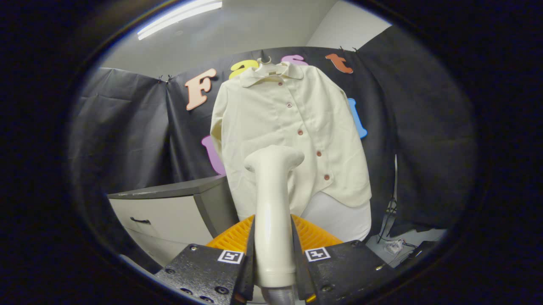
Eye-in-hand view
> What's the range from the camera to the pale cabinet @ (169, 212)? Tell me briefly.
20.2 centimetres or so.
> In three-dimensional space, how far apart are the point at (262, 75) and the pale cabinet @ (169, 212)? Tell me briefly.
53.0 centimetres
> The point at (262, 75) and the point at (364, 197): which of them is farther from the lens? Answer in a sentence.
The farther one is the point at (262, 75).
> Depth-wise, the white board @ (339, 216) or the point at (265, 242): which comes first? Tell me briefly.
Looks like the point at (265, 242).
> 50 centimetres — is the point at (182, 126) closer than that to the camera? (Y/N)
N
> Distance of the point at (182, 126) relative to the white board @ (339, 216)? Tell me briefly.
Estimated: 97.5 centimetres.
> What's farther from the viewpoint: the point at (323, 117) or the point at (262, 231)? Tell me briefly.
Probably the point at (323, 117).
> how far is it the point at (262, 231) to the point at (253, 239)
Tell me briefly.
About 1.1 centimetres apart.
